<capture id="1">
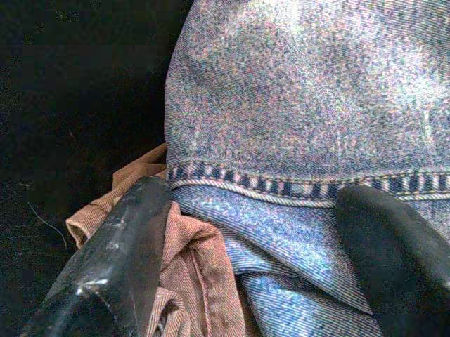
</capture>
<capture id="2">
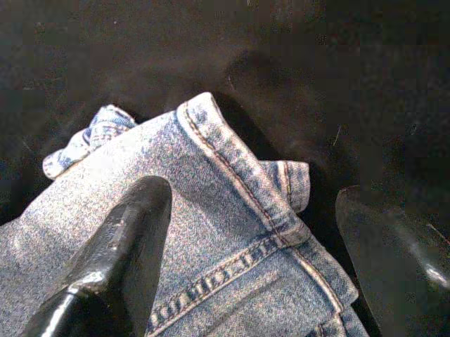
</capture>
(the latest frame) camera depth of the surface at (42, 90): 127 millimeters.
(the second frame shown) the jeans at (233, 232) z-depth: 120 millimeters.
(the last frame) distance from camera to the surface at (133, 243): 63 millimeters.
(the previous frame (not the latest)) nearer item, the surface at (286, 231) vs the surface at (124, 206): The surface at (124, 206).
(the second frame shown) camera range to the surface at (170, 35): 115 millimeters.
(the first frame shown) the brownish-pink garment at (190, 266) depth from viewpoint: 92 millimeters.
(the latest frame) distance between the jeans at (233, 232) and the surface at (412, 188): 75 millimeters.
